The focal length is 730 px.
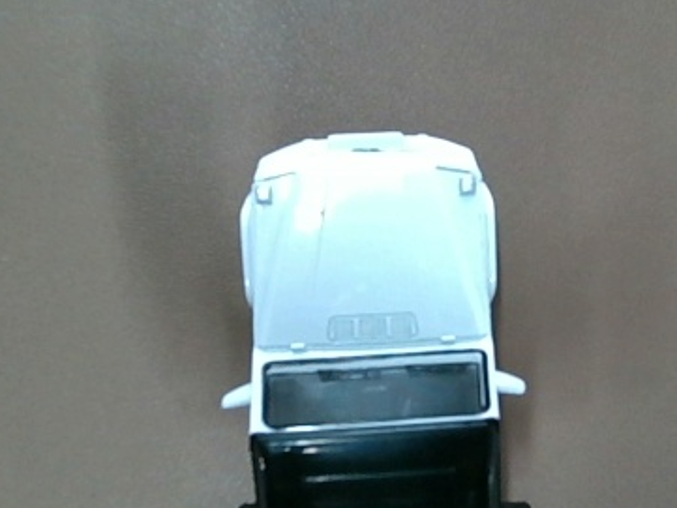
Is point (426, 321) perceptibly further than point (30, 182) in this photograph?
No

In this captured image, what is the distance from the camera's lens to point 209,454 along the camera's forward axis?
0.585ft

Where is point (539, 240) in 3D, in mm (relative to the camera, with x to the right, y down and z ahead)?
(48, -3, 168)

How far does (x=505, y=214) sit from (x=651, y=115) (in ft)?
0.14

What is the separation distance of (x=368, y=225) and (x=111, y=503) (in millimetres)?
99

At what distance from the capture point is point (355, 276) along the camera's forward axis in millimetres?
137

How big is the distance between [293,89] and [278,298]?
54 millimetres

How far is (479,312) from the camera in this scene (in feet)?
0.45

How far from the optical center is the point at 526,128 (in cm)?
16.5

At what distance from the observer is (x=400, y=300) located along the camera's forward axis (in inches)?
5.38

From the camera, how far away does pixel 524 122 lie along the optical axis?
0.540ft

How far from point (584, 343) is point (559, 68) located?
2.58 inches

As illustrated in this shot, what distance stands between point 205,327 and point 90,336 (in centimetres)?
2.6

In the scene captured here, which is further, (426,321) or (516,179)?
(516,179)

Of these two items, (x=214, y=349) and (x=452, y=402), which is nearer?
(x=452, y=402)

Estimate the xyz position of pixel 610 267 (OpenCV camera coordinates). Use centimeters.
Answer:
(6.5, 0.3, 16.7)

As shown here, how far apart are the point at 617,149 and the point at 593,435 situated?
7.0 centimetres

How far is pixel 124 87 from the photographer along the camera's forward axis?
17.0 cm

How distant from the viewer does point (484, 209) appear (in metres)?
0.14

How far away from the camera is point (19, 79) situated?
6.74 inches

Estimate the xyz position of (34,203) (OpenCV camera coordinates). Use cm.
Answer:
(-6.8, -1.1, 17.4)
